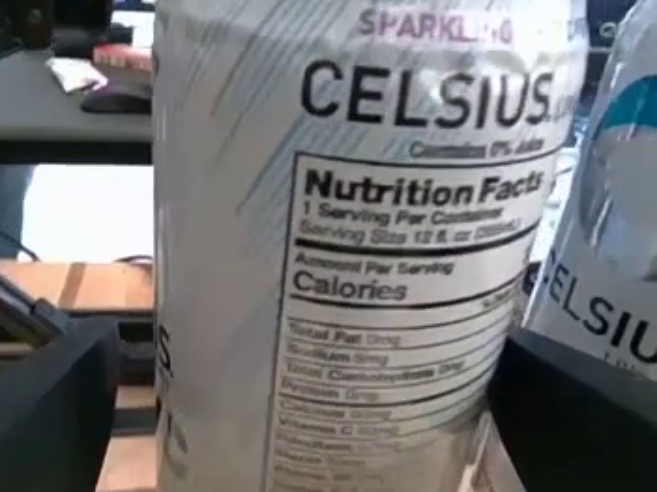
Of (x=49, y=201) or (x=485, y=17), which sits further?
(x=49, y=201)

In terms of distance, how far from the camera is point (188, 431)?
0.295 ft

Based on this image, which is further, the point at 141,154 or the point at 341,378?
the point at 141,154

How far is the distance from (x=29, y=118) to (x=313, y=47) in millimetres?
810

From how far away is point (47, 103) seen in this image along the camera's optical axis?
81.7 centimetres

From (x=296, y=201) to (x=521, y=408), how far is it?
0.05 meters

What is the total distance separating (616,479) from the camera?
7.8 cm

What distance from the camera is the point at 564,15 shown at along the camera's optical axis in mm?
69

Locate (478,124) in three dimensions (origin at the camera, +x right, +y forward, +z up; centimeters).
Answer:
(1.6, 6.7, 1.3)

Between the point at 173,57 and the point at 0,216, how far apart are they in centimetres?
150.7

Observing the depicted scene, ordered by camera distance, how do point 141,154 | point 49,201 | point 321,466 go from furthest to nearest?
point 49,201
point 141,154
point 321,466

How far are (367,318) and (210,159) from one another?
0.03 metres

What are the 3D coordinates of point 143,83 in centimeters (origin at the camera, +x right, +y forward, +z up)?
(-28.0, 88.4, 24.5)

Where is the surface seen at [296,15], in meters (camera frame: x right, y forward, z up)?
(-0.003, 0.062, 0.024)

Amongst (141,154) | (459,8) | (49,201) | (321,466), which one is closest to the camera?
(459,8)

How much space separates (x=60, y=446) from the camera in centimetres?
7.6

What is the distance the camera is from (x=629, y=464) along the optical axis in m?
0.08

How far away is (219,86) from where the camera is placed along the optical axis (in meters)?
0.07

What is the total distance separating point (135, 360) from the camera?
42.6 centimetres

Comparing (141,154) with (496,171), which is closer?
(496,171)

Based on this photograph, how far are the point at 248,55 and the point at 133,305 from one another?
49.3cm

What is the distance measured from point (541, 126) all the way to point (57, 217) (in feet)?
5.32

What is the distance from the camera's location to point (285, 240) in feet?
0.23
